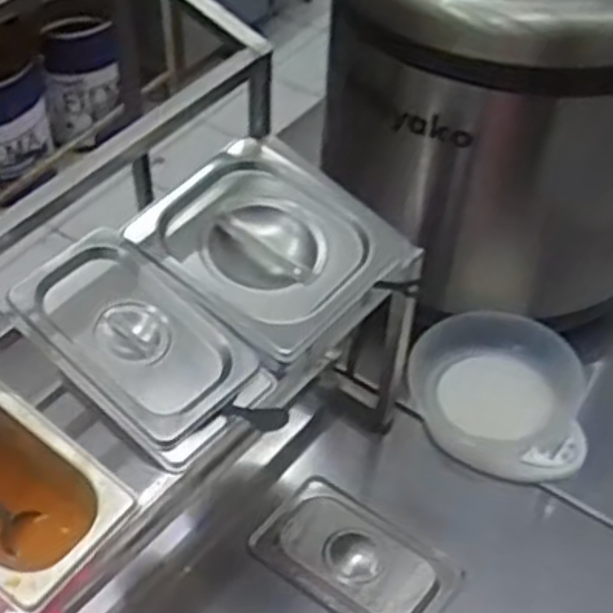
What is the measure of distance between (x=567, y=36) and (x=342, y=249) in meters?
0.239

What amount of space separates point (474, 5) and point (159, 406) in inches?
16.25

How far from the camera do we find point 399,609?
79.4 cm

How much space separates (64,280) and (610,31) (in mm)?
461

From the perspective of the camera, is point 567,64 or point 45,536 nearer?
point 45,536

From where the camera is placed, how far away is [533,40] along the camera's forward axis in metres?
0.787

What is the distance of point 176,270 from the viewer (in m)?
0.712

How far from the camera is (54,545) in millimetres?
612

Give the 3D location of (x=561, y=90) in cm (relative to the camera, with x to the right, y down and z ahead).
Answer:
(19.8, -16.7, 79.7)

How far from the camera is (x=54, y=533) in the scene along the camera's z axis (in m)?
0.619

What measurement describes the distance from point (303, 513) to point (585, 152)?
0.421 m

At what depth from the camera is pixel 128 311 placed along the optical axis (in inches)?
26.70

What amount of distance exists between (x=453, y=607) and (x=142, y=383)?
0.359 meters

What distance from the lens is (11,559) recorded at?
23.68 inches

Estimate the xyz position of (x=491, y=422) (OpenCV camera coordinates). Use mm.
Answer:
(172, 111, 885)

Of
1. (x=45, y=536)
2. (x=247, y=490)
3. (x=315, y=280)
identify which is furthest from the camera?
(x=247, y=490)

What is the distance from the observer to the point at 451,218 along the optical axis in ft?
3.232

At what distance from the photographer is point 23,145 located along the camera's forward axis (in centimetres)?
244.5

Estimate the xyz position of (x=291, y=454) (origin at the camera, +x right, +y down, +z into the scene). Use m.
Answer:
(-0.016, 0.150, 0.921)

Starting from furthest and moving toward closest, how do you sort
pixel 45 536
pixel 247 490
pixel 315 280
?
1. pixel 247 490
2. pixel 315 280
3. pixel 45 536

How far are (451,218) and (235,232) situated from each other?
0.306 m
